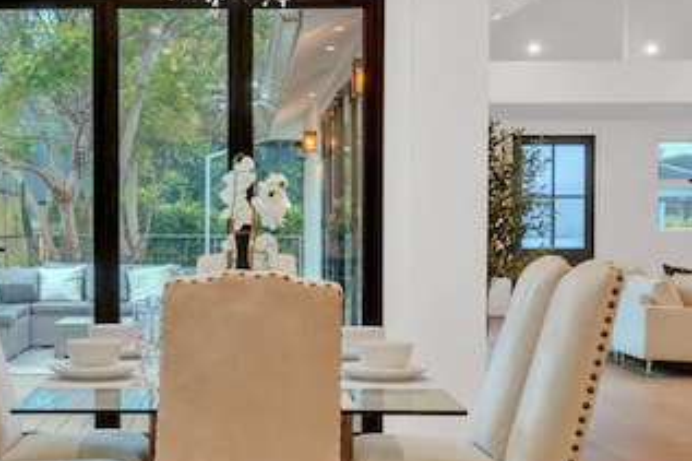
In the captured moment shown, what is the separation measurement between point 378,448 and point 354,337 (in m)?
0.73

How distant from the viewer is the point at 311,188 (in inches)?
224

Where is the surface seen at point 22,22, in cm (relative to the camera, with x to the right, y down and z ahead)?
(-169, -109, 545)

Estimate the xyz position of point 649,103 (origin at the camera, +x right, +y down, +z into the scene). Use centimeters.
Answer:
(339, -142, 1235)

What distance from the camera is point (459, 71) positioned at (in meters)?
5.38

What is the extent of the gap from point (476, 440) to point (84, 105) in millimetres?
3118

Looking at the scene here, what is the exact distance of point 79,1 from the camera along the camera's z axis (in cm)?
544

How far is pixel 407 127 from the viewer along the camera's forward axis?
546 cm

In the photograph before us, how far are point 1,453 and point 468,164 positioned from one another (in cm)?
302

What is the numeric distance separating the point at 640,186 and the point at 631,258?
0.96 m

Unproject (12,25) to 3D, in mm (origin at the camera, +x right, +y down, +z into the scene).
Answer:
(-1748, -1077, 5452)

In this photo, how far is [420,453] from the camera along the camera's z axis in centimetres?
307

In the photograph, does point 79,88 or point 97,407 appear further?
point 79,88

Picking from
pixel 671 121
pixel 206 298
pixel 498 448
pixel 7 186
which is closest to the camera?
pixel 206 298

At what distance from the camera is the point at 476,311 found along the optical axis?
212 inches

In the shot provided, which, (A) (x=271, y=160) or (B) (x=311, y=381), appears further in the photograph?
(A) (x=271, y=160)

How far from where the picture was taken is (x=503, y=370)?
3.19 metres

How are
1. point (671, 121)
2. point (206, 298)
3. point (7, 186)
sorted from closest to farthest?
point (206, 298) → point (7, 186) → point (671, 121)

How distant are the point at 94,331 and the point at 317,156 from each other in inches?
89.1

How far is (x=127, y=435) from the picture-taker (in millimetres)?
3215

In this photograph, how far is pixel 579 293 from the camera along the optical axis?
2653mm

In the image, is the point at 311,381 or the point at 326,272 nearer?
the point at 311,381

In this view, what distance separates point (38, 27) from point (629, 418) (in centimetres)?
415
